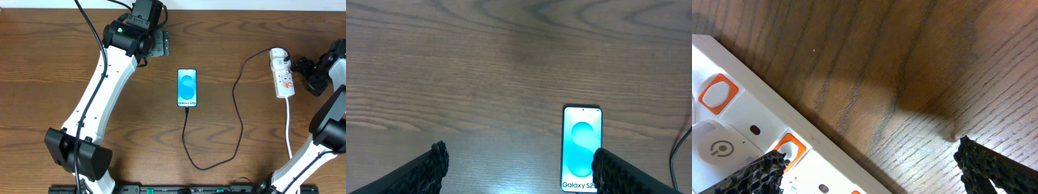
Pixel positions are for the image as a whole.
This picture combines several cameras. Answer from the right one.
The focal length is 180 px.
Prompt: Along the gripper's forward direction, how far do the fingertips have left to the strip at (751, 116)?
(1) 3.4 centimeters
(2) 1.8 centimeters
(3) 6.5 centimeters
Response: 2

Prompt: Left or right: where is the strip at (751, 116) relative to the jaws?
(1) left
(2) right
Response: 1

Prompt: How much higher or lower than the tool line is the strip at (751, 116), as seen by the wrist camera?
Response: up: 1.6 centimeters

